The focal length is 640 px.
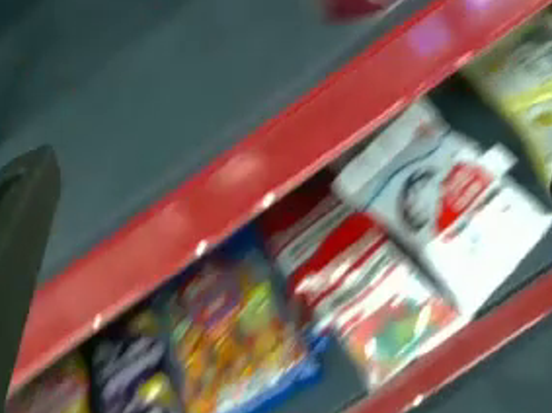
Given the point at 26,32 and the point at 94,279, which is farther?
the point at 26,32

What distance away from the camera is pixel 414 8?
0.347 metres

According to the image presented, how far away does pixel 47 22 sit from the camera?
0.533m

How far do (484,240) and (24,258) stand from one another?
24.92 inches

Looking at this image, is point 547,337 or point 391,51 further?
point 547,337

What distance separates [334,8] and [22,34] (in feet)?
1.032

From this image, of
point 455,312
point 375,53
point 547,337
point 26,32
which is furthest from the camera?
point 547,337

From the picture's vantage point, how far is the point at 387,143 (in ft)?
2.469

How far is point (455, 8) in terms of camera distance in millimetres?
344

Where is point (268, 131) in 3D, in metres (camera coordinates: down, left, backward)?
(-0.041, 0.004, -0.350)

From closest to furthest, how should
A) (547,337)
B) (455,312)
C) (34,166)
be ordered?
1. (34,166)
2. (455,312)
3. (547,337)

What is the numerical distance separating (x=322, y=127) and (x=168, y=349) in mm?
505

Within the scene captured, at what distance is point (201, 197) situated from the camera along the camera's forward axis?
0.359m

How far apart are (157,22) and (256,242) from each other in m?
0.405

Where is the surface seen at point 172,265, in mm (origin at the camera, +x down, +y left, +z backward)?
(35, 61, -376)

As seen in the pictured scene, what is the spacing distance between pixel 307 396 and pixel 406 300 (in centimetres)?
15.1

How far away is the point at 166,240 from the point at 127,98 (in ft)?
0.373

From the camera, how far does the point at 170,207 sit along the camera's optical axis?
1.173ft

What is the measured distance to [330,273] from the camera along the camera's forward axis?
722mm

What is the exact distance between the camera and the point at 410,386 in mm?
681

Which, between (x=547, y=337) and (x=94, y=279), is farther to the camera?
(x=547, y=337)

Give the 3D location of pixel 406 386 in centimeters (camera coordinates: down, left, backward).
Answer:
(19.0, -13.7, -68.1)

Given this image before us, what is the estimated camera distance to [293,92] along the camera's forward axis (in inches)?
13.90
